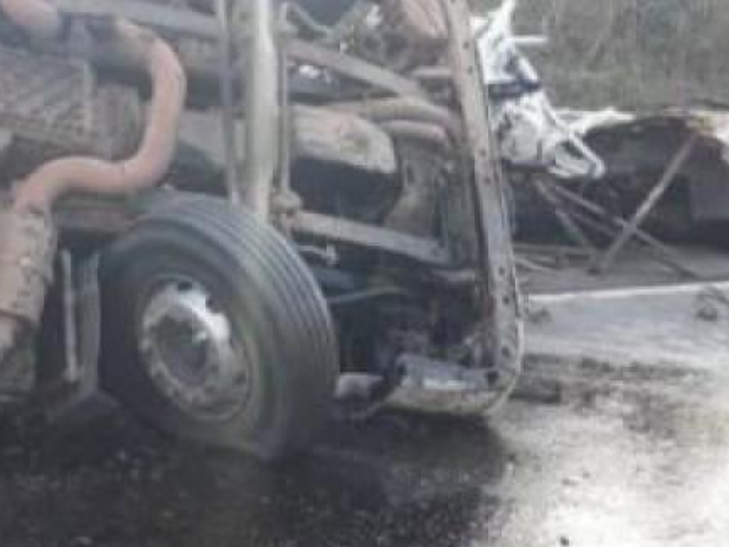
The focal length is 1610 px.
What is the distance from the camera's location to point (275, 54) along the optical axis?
5301 millimetres

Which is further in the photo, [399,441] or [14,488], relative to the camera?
[399,441]

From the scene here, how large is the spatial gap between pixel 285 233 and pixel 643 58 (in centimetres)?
1373

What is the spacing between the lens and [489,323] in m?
5.76

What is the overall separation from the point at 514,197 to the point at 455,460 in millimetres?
6508

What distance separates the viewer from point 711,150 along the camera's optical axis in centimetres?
1229

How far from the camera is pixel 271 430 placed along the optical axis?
15.4ft

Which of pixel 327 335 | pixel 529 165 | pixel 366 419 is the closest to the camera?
pixel 327 335

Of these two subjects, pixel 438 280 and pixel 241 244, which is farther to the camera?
pixel 438 280

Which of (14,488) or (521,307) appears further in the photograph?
(521,307)

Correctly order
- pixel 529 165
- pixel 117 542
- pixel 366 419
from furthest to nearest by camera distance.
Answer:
pixel 529 165, pixel 366 419, pixel 117 542

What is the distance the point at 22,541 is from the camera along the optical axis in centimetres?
392

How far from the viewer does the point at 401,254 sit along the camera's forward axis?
5741 mm

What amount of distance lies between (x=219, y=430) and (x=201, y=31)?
1402mm

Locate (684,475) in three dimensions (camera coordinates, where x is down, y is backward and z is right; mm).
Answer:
(646, -5183, 1023)

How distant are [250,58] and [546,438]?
1.66 m

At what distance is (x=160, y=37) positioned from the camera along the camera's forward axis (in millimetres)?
5385

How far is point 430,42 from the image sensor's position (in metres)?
6.15

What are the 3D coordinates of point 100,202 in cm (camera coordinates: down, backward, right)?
(-22, -502, -82)

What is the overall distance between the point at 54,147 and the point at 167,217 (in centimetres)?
50

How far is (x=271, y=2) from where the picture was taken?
5414 mm

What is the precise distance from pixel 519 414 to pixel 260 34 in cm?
174

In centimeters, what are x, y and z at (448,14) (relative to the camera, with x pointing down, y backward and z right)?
(-99, -615, 32)
